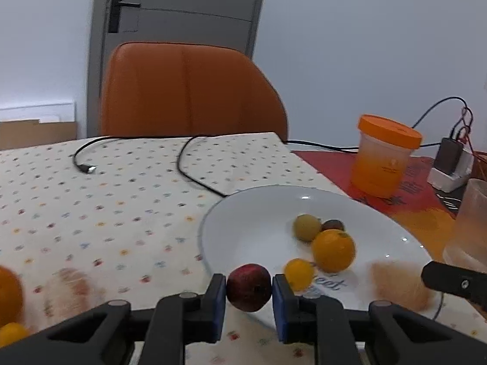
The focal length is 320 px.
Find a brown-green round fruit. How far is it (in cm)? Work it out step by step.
Location: (305, 226)
Endpoints: (299, 240), (312, 215)
Apparent size = sqrt((312 - 299)^2 + (240 - 215)^2) = 28 px
Real size ≈ 2.7 cm
Distance from the camera = focal length * real size / apparent size = 320 * 2.7 / 28 = 30.9 cm
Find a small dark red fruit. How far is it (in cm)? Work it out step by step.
Location: (248, 288)
Endpoints: (249, 264), (249, 311)
Apparent size = 311 - 264 = 47 px
Real size ≈ 2.2 cm
Distance from the camera = focal length * real size / apparent size = 320 * 2.2 / 47 = 15.0 cm
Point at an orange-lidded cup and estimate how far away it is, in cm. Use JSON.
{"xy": [387, 141], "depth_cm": 41.8}
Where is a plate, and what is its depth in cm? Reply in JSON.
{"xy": [248, 227], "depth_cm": 29.3}
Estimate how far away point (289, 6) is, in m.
1.33
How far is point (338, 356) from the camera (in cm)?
6.7
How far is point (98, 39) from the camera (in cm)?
129.7
